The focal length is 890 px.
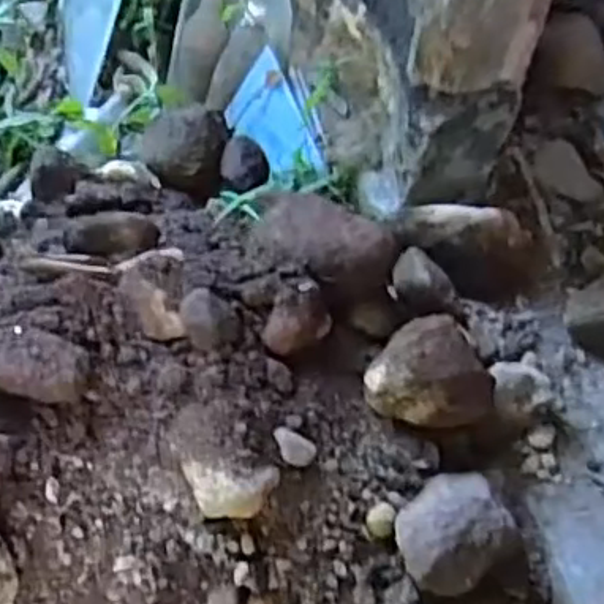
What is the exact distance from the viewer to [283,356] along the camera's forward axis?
2.439ft

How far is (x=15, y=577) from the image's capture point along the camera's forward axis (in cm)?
66.8

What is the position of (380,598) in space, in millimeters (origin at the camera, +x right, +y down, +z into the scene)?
(64, 244, 723)

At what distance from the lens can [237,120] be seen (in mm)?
1279

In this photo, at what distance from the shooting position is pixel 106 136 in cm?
126.4

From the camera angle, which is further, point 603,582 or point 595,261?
point 595,261

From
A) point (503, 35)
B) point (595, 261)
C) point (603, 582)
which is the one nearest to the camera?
point (603, 582)

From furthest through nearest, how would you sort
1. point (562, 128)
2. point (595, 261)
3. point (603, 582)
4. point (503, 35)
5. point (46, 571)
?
point (562, 128) → point (595, 261) → point (503, 35) → point (603, 582) → point (46, 571)

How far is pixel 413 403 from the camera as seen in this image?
30.41 inches

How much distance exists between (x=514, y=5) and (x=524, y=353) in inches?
13.03

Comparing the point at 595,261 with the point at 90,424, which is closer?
the point at 90,424

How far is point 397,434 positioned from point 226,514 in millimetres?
179

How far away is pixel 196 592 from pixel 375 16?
68.6 cm

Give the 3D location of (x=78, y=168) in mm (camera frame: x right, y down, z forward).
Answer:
(-288, -171, 1133)

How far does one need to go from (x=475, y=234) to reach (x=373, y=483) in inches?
12.07

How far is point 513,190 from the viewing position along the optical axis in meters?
1.026

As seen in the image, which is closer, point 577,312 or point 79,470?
point 79,470

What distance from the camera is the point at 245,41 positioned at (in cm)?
128.4

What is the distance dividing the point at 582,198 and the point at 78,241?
0.559 metres

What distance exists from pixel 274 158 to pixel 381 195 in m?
0.208

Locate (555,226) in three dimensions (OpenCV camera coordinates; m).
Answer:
(0.281, -0.083, 1.012)

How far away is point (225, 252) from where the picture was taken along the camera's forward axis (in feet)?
3.129

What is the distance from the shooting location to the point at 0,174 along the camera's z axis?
132.3 centimetres
